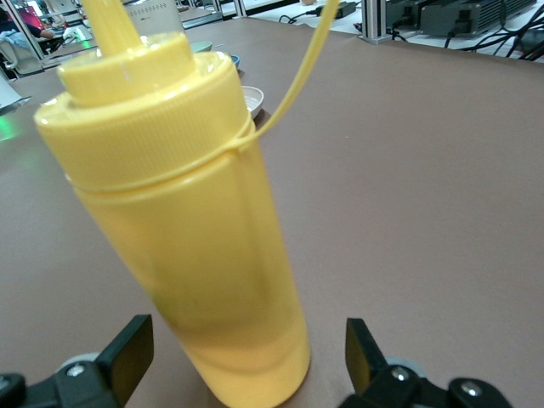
Between the spot at pixel (99, 172) and the spot at pixel (25, 102), the one more in the foreground is the spot at pixel (99, 172).
For the spot at pixel (458, 110) versus the spot at pixel (261, 230), closer to the camera is the spot at pixel (261, 230).
The spot at pixel (371, 261) appears at a camera distance of 235 mm.
From the lens, the spot at pixel (63, 252) is about 325 mm away.
From the viewpoint of this photo, the spot at pixel (249, 29) is 1259 mm away.
The direct distance between the spot at pixel (63, 252) and the spot at pixel (371, 261) works out to 293 mm.
